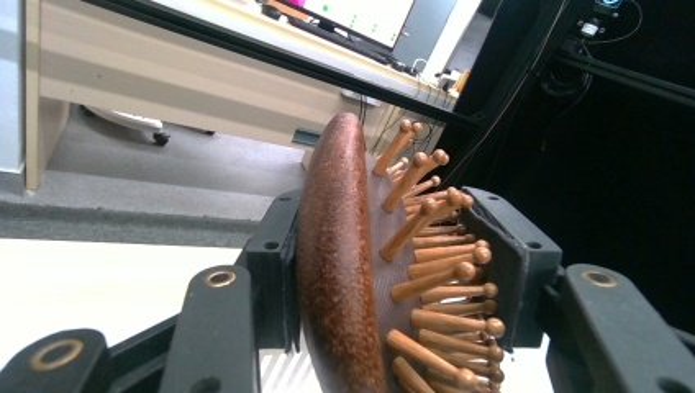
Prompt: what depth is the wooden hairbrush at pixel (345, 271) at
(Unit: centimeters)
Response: approximately 7.1 centimeters

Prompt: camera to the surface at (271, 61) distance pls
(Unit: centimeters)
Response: approximately 88.5 centimeters

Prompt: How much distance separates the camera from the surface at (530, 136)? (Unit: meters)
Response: approximately 1.320 meters

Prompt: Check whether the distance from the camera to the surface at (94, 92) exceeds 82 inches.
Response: nope

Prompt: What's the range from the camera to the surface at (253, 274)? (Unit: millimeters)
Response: approximately 80 millimeters

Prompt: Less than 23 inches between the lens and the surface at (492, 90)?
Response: nope

